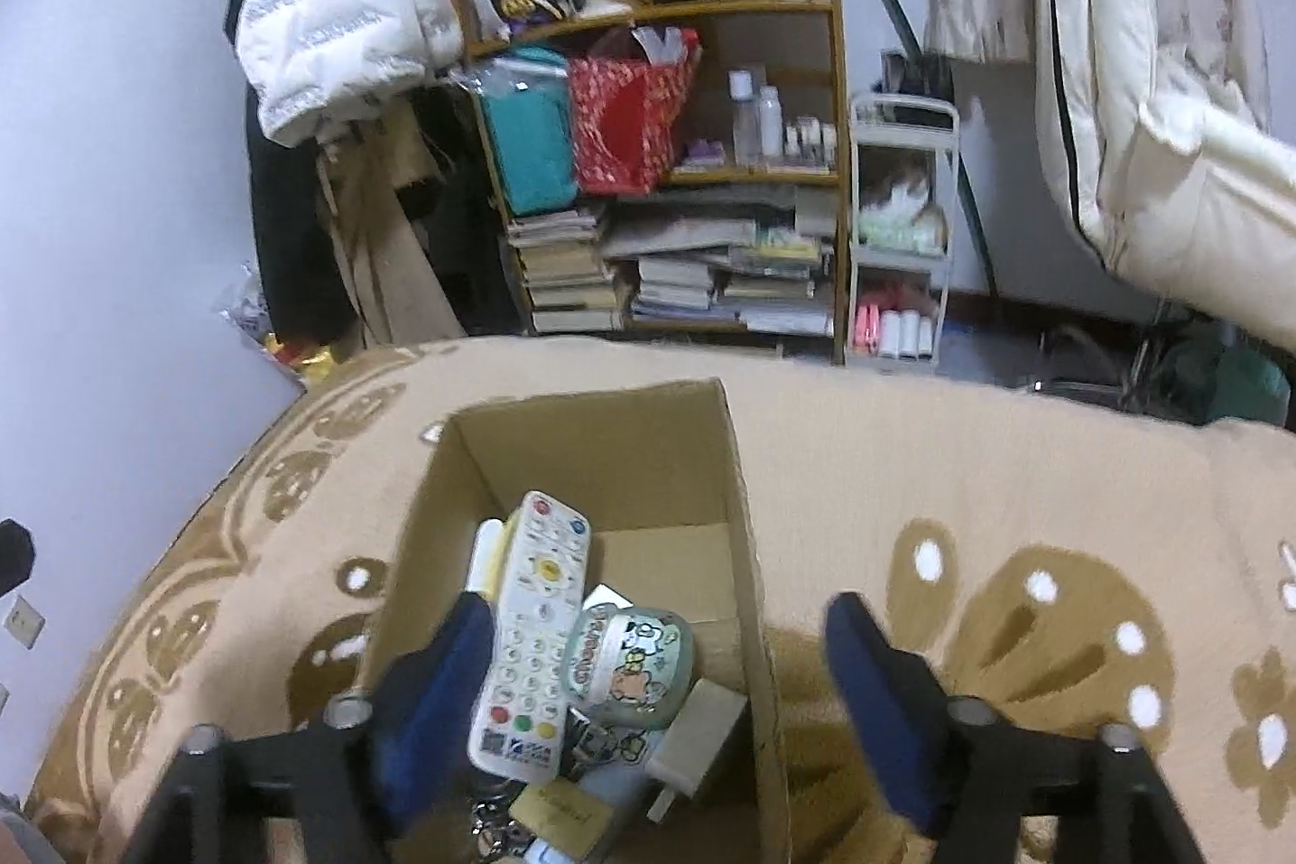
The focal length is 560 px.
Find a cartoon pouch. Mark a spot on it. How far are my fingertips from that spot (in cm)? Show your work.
Where the fingertips would meet: pixel (665, 607), depth ≈ 12.9 cm
Cartoon pouch: pixel (629, 668), depth ≈ 22.3 cm
Forward = object depth - fingertip depth = 22.3 - 12.9 = 9.4 cm
Right of the fingertips ≈ -1.4 cm
Down from the fingertips ≈ 5.4 cm
Total distance = √(forward² + right² + down²) = √(9.4² + (-1.4)² + 5.4²) = 10.9 cm
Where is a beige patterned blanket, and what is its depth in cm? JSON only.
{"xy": [1068, 487], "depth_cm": 32.2}
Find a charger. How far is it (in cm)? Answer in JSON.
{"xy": [697, 744], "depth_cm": 20.7}
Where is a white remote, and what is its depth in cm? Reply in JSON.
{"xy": [529, 642], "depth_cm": 23.9}
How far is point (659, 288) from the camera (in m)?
1.13
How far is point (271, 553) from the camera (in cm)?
36.9
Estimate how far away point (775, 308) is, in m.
1.11
